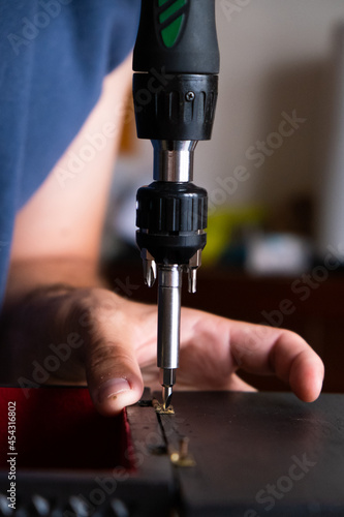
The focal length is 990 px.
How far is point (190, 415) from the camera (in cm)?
48.4
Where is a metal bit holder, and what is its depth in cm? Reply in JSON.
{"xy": [170, 227], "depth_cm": 44.5}
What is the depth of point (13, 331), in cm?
64.5
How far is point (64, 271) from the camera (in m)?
0.683
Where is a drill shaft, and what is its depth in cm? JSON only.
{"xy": [168, 326], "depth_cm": 46.2}
